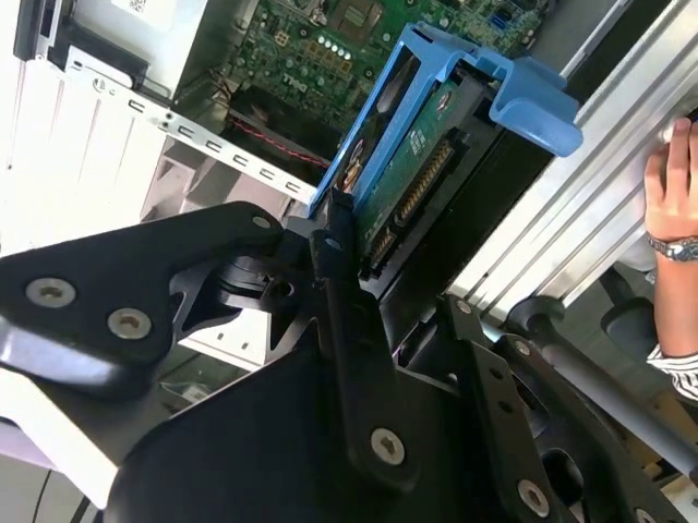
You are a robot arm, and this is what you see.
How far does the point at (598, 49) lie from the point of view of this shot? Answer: Approx. 28.7 cm.
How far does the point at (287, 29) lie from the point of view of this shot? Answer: Approx. 41.9 cm.
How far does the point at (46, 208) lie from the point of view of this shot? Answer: Approx. 54.9 cm.
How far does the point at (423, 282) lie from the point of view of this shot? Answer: Approx. 12.4 cm.
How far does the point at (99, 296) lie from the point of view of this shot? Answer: Approx. 7.0 cm.
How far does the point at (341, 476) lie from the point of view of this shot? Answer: Approx. 6.1 cm.
